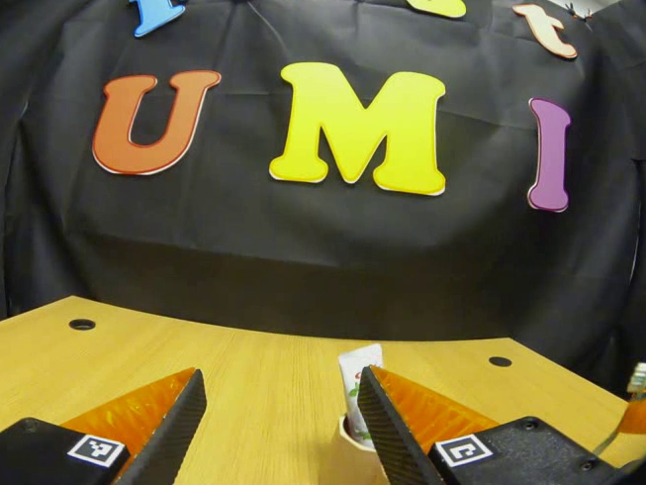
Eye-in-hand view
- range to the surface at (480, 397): 362 mm
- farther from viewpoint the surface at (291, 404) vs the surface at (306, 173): the surface at (306, 173)
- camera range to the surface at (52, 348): 298 mm
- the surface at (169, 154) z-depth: 553 mm
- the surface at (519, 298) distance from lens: 628 mm
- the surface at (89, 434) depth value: 62 mm
